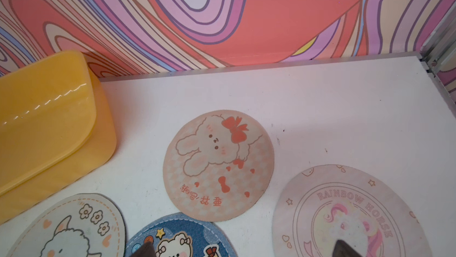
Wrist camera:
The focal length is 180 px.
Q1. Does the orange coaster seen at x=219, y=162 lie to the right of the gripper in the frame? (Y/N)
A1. N.

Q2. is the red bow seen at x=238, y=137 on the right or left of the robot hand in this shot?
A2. Left.

